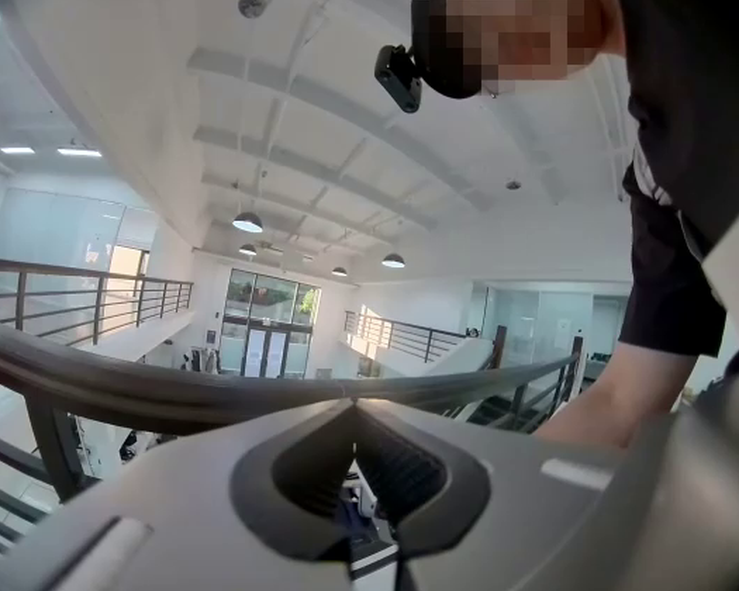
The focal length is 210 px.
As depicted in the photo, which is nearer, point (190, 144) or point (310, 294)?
point (190, 144)

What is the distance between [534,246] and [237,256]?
7662mm

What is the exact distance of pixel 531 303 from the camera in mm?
4433

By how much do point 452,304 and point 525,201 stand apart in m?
2.65

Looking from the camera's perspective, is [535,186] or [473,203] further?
[473,203]

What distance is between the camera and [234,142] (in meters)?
2.78

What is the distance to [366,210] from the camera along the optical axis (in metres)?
4.96

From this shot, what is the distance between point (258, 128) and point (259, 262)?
14.326 ft

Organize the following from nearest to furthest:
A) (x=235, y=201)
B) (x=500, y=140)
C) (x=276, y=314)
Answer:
(x=500, y=140) < (x=235, y=201) < (x=276, y=314)

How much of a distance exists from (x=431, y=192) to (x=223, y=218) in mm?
5944

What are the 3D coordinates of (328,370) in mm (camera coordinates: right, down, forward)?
(-1443, 2704, 7269)

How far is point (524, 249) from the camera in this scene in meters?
3.42

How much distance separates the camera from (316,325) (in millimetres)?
7017

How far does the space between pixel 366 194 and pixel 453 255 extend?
90.50 inches

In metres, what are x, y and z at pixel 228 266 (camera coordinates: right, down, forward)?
(-4.503, -0.967, 6.028)

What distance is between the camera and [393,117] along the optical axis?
2362 millimetres

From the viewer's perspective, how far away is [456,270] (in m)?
4.52

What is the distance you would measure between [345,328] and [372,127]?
6.09 meters

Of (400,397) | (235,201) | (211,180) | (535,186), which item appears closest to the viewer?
(400,397)

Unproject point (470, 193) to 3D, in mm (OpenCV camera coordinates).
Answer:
(1953, -1955, 3729)

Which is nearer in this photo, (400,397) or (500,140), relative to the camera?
(400,397)

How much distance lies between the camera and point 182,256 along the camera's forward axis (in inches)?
177.60

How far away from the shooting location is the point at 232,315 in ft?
20.24
